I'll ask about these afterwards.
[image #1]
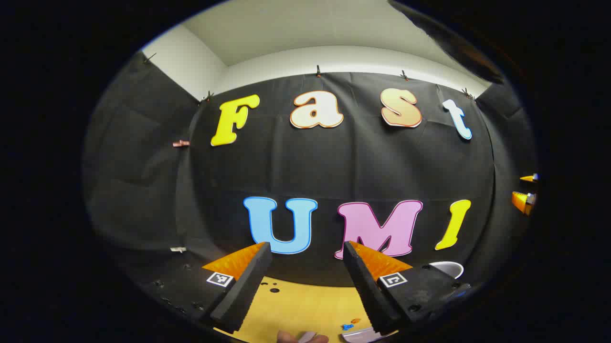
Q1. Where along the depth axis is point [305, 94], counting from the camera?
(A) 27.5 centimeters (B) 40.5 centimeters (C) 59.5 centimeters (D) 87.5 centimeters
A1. C

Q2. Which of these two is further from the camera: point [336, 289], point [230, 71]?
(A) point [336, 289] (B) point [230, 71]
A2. B

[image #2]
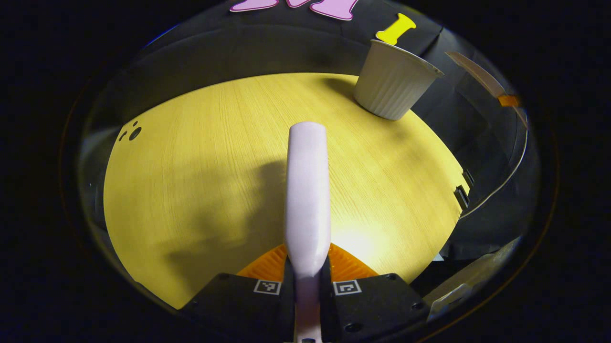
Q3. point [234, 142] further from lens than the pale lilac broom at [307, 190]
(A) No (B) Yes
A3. B

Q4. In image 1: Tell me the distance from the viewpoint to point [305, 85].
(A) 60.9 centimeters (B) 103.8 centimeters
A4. A

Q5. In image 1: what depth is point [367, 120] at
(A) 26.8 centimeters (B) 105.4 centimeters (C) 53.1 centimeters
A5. C

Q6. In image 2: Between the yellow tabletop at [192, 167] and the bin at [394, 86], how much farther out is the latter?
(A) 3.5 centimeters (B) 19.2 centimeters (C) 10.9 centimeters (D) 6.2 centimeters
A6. D

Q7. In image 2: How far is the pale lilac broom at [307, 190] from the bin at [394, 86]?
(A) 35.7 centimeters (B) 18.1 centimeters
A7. A

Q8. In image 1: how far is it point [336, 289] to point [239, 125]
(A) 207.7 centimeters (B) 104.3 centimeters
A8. B

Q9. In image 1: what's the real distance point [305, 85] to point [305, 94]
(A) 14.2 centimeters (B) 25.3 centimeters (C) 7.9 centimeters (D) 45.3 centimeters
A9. C

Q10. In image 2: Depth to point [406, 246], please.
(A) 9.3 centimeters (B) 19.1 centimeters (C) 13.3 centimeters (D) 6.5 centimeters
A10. B

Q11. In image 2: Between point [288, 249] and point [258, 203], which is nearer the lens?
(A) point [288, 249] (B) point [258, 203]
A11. A

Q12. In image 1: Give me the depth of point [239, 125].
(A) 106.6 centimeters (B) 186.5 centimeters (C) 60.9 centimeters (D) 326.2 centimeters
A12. C

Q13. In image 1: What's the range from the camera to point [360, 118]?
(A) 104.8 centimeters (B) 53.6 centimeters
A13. B

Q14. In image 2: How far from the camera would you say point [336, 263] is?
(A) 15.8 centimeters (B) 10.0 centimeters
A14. B

